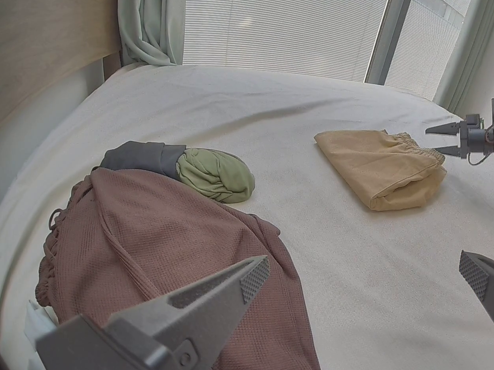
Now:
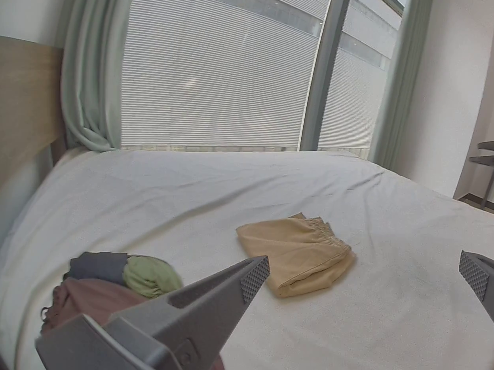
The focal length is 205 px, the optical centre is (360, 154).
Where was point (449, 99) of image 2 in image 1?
out of view
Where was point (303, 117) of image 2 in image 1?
[372, 49]
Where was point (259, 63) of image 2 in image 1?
out of view
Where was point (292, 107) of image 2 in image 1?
[363, 37]
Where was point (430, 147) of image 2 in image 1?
out of view
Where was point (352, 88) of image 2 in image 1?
[427, 25]
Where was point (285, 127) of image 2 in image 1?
[353, 57]
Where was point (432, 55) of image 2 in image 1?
out of view
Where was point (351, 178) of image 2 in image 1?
[423, 114]
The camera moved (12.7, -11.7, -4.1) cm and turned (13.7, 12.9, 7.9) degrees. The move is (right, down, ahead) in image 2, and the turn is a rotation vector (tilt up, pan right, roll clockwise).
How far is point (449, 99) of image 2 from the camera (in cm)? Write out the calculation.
Match in image 1: out of view, so can't triangulate
Estimated depth ≈ 200.1 cm
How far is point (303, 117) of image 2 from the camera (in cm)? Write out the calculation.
Match in image 1: (372, 49)
Lens distortion: too large to triangulate
Estimated depth ≈ 163.0 cm
